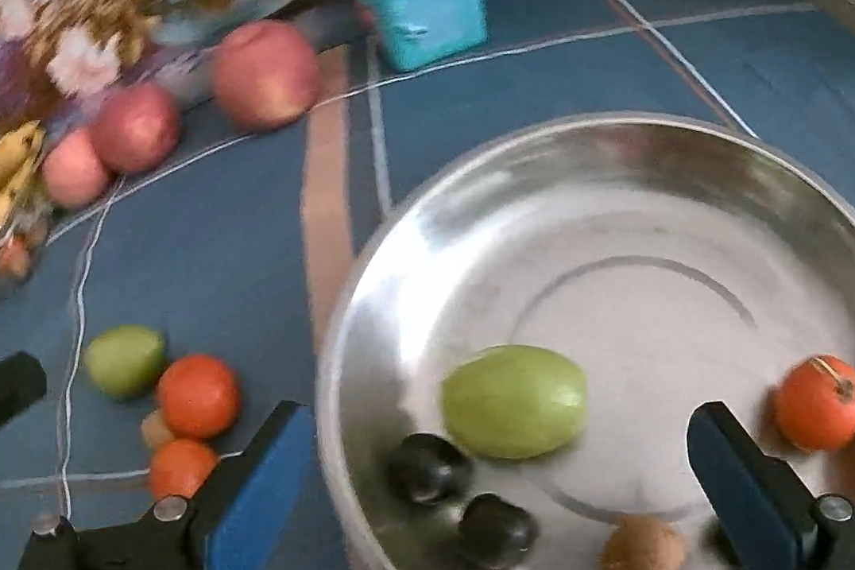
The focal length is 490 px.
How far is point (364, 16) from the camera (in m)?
0.350
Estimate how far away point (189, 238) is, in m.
0.257
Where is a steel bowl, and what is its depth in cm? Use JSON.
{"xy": [660, 172], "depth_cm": 22.1}
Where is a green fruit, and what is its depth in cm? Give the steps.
Location: (513, 402)
Opposite edges: (439, 403), (586, 403)
Size in pixels = 586 - 439 = 147 px
Physical size ≈ 5.0 cm
Depth = focal length * physical size / size in pixels = 490 * 5.0 / 147 = 16.7 cm
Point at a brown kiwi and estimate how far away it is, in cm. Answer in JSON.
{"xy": [642, 553], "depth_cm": 13.3}
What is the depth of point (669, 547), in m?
0.131
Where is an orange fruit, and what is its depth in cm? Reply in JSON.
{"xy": [819, 402], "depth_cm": 13.9}
